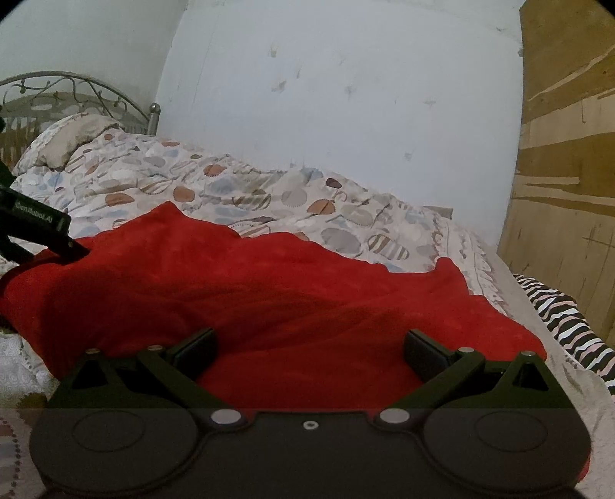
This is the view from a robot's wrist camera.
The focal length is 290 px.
How far is the surface at (98, 133) from me, looking through this camera?
0.74 m
Report the depth value at the surface at (419, 33).
1.14 m
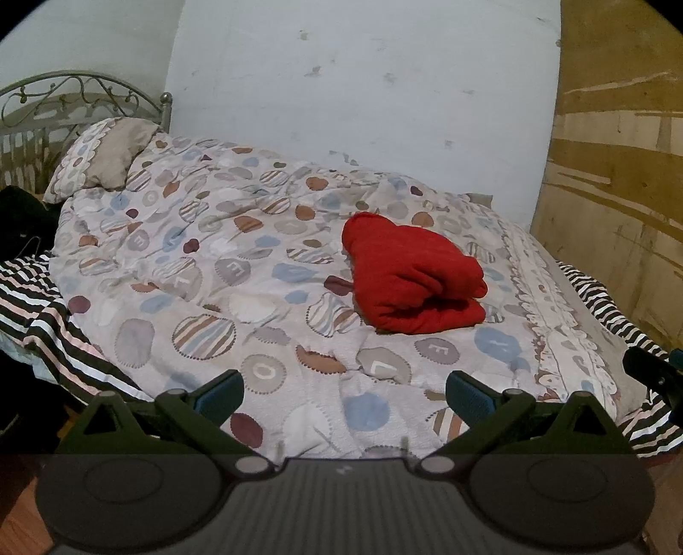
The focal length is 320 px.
How far is the surface at (588, 135) from me, looking through this camera?
1.00 m
Report the depth value at the surface at (461, 134).
1.44 m
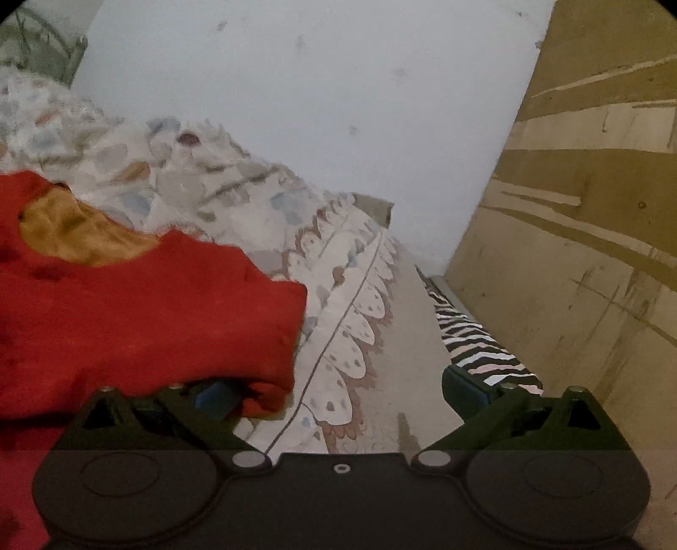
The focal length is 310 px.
How far is the surface at (296, 163) from me, looking through this camera?
1.18 m
Report the depth value at the surface at (248, 220).
0.37 m
